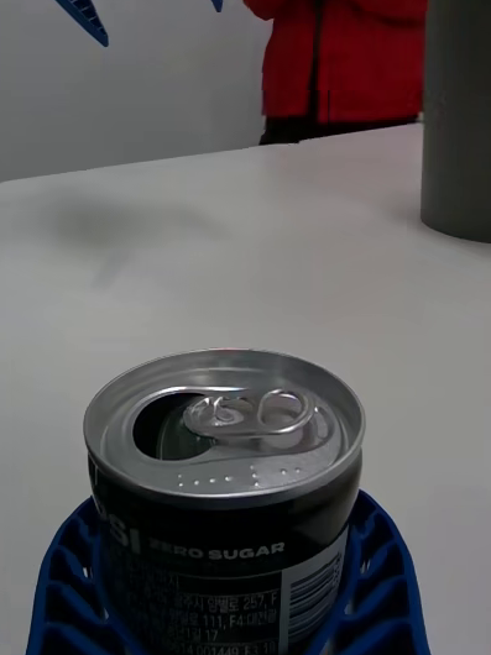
Is the camera closer to pixel (42, 125) than to pixel (265, 200)?
A. No
B. Yes
A. No
How far does the camera sit from pixel (245, 97)?
A. 1.767 metres
B. 2.886 metres
A. 1.767 metres
how far away is pixel (42, 125) from pixel (43, 32)
A. 0.265 metres
B. 0.075 metres
C. 0.040 metres
D. 0.141 metres
A. 0.265 metres
Along the viewing direction, how far away is pixel (43, 32)?
A. 2.752 metres
B. 5.267 metres
C. 10.079 metres
D. 1.438 metres
D. 1.438 metres
how far is pixel (276, 42) from pixel (372, 161) in real life
A. 0.463 metres
B. 0.230 metres
A. 0.463 metres
